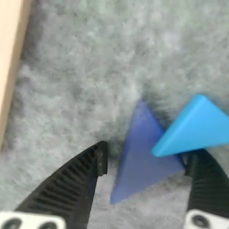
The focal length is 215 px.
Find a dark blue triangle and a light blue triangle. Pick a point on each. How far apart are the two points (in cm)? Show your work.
Dark blue triangle: pixel (134, 171), depth ≈ 11.4 cm
Light blue triangle: pixel (198, 126), depth ≈ 9.6 cm
Gap across the image ≈ 3.7 cm
Depth gap = 11.4 - 9.6 = 1.8 cm
Distance = sqrt(gap across the image^2 + depth gap^2) = sqrt(3.7^2 + 1.8^2) = 4.1 cm
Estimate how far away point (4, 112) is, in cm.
10.3
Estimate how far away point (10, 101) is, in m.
0.104
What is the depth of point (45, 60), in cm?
9.6
